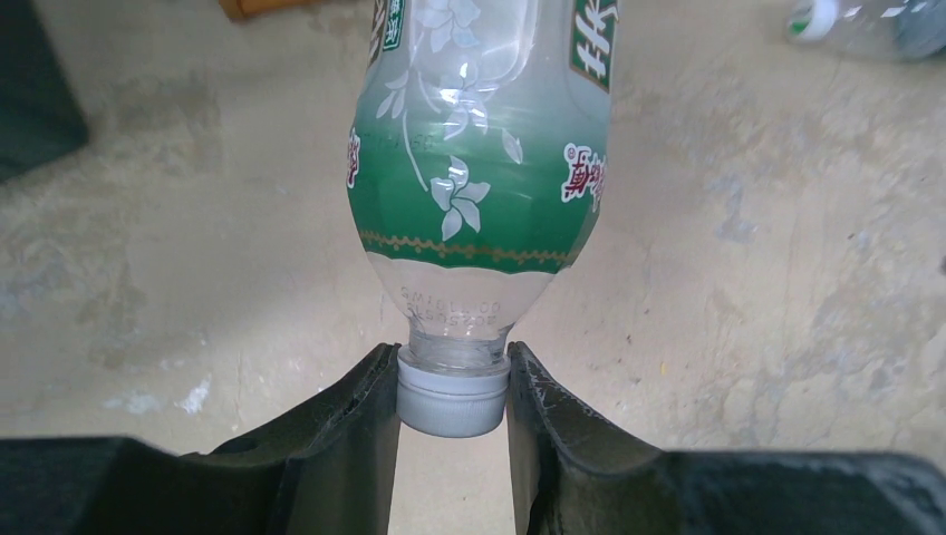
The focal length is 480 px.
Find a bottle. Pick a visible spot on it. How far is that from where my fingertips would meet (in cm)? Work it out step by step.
Where the fingertips would meet: pixel (455, 350), depth ≈ 14.8 cm
Bottle: pixel (478, 136), depth ≈ 9.3 cm
Forward = object depth − fingertip depth = 9.3 − 14.8 = -5.5 cm
Right of the fingertips ≈ 0.7 cm
Down from the fingertips ≈ -5.0 cm
Total distance = √(forward² + right² + down²) = √((-5.5)² + 0.7² + (-5.0)²) = 7.5 cm
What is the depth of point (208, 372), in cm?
33.8
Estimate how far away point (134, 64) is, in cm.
35.2
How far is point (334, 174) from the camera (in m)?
0.358
